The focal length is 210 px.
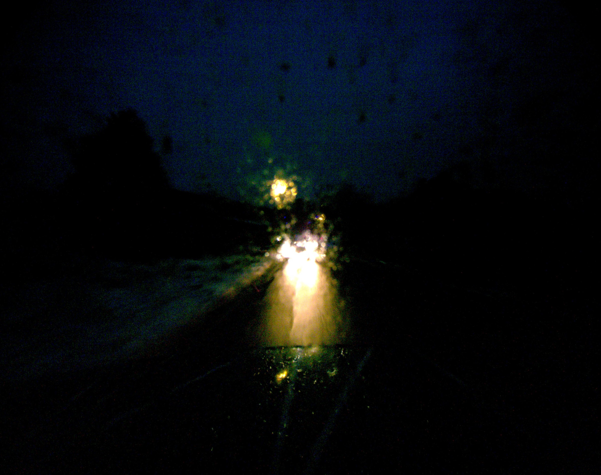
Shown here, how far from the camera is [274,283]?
7929 mm

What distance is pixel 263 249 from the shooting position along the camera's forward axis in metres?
26.1

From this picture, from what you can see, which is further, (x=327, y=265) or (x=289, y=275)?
(x=327, y=265)

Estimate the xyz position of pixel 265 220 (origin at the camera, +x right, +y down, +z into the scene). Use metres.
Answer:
(-8.23, -4.40, 47.75)

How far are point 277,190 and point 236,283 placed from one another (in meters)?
14.4

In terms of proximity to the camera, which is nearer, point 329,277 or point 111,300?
point 111,300

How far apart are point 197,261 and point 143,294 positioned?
907cm

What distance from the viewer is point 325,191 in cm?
3309

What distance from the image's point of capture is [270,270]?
10.9 metres

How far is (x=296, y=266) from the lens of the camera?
12.6 m

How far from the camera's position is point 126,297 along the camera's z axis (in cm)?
656

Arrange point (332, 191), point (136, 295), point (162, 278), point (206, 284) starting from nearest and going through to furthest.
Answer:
1. point (136, 295)
2. point (206, 284)
3. point (162, 278)
4. point (332, 191)

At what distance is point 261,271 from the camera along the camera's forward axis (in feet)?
34.0

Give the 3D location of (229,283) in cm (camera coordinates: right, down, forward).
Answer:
(-274, 166, 803)

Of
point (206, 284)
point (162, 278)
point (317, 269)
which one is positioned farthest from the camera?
point (317, 269)

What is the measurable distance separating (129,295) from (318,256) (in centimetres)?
1532

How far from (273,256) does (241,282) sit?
11.2m

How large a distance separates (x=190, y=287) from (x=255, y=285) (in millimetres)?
2538

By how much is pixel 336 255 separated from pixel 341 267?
8.99m

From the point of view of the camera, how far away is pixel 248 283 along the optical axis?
779cm

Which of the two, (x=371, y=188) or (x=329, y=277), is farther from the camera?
(x=371, y=188)

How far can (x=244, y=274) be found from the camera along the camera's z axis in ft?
31.3

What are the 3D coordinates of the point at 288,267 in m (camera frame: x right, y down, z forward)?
(-0.74, 1.57, 12.20)
